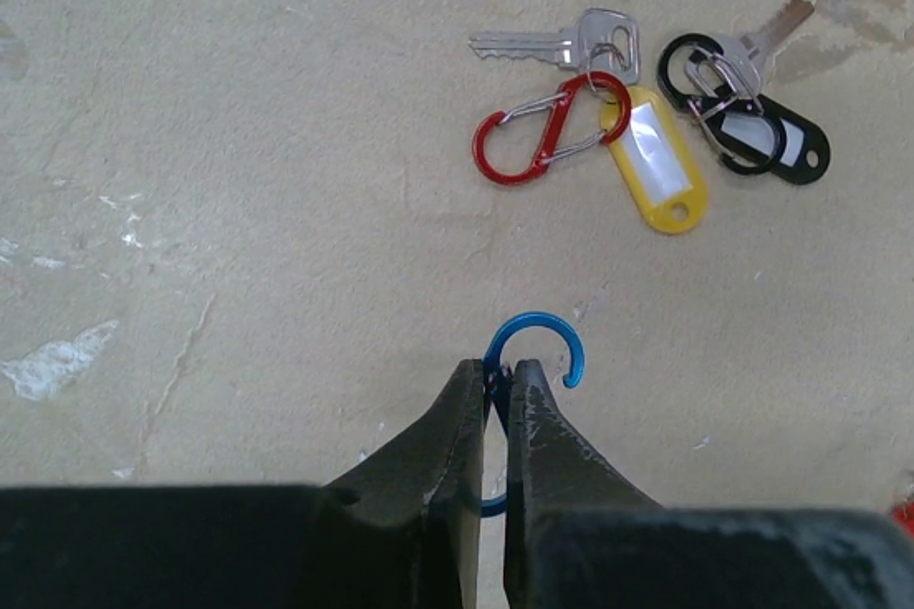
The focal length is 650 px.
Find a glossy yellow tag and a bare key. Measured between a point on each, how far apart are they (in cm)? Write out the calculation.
Glossy yellow tag: pixel (654, 161), depth: about 20.3 cm
Bare key: pixel (555, 40), depth: about 19.7 cm
Gap in the image plane: about 4.8 cm
Depth gap = 20.3 - 19.7 = 0.6 cm
Straight-line distance = sqrt(gap in the image plane^2 + depth gap^2) = sqrt(4.8^2 + 0.6^2) = 4.8 cm
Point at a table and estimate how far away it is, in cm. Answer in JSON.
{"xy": [201, 111], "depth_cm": 17.7}
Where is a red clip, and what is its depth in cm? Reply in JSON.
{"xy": [538, 136], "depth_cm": 19.8}
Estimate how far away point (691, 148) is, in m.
0.210
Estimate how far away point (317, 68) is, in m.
0.183
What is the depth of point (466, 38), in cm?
19.2
